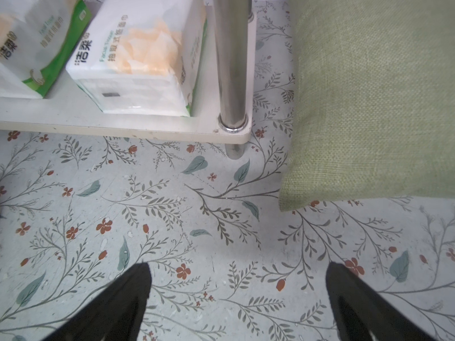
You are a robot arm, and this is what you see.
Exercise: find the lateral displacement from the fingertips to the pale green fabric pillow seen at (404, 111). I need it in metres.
Right 0.122 m.
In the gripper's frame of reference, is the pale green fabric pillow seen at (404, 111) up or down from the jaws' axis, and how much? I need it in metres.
Up 0.059 m.
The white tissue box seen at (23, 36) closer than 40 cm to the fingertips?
Yes.
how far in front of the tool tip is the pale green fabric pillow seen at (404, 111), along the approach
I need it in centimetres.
~8.2 cm.
